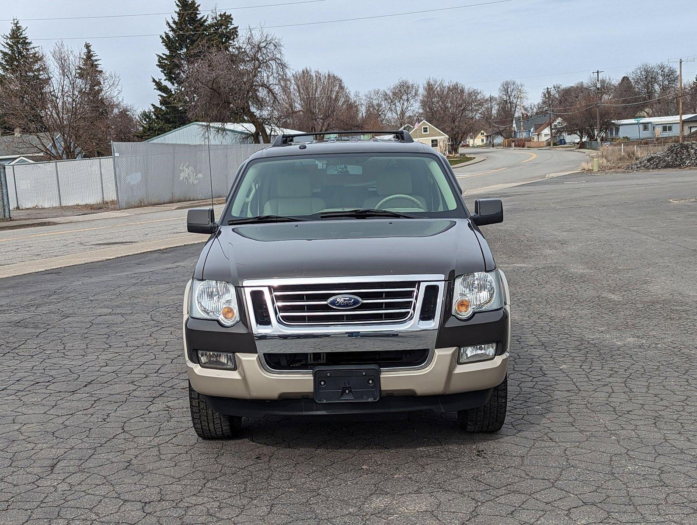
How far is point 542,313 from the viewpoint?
7980 mm

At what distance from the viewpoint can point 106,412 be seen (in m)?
5.09

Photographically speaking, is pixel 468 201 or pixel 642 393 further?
pixel 468 201

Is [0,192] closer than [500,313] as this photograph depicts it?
No

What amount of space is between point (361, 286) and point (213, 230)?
186cm

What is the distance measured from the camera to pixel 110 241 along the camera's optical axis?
18.2m

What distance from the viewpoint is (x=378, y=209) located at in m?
5.32

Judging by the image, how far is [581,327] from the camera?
727 centimetres

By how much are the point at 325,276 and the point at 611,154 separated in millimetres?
51515

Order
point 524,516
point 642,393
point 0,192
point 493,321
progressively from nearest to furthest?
point 524,516 → point 493,321 → point 642,393 → point 0,192

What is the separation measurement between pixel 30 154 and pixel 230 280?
6329 cm

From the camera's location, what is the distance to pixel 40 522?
11.3 ft

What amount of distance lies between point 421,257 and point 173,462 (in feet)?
5.73

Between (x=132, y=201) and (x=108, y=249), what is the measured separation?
17253 millimetres

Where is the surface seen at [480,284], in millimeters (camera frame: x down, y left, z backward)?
(118, -707, -4090)

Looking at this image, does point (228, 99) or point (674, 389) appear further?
point (228, 99)

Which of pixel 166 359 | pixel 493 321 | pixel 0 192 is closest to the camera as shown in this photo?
pixel 493 321

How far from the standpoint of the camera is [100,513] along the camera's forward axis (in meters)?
3.54

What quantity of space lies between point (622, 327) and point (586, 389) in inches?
82.7

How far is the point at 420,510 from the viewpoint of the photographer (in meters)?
3.48

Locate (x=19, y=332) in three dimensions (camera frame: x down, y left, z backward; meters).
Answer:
(0.71, 3.34, -7.76)

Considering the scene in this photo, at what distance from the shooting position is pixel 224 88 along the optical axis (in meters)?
47.7

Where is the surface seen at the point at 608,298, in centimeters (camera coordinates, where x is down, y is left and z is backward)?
(41, -294, -866)
